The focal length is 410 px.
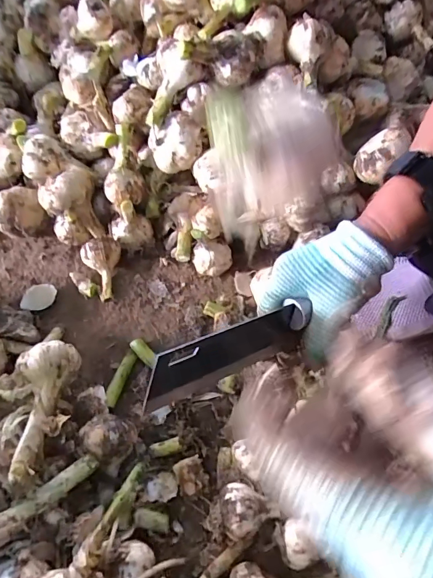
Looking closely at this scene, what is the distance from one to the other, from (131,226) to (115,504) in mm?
297

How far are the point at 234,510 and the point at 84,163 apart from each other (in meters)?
0.437

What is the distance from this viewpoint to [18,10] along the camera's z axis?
636 millimetres

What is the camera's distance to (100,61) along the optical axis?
0.511m

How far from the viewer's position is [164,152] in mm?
471

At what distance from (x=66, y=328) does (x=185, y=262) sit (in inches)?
6.35

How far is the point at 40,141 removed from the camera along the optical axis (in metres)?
0.498

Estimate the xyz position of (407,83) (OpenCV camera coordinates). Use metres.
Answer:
(0.236, -0.253, 0.512)

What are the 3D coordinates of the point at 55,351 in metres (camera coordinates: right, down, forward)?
(-0.156, 0.060, 0.401)

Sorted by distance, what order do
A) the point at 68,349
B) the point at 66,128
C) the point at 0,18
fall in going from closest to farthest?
the point at 68,349
the point at 66,128
the point at 0,18

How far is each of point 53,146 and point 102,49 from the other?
5.13 inches

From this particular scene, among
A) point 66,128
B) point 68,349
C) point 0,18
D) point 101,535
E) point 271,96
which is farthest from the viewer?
point 0,18

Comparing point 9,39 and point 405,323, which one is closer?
point 405,323

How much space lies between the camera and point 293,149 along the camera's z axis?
0.676 ft

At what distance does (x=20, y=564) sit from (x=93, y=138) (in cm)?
43.6

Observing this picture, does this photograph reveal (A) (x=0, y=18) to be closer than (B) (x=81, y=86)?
No

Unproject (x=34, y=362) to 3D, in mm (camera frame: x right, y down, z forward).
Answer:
(-172, 70, 391)

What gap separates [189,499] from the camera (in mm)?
391

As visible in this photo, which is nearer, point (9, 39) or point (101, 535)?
point (101, 535)

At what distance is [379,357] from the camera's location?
14.2 cm

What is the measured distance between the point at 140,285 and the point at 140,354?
9.1 centimetres

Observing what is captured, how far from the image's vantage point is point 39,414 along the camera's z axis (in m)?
0.372

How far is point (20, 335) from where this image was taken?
450 mm
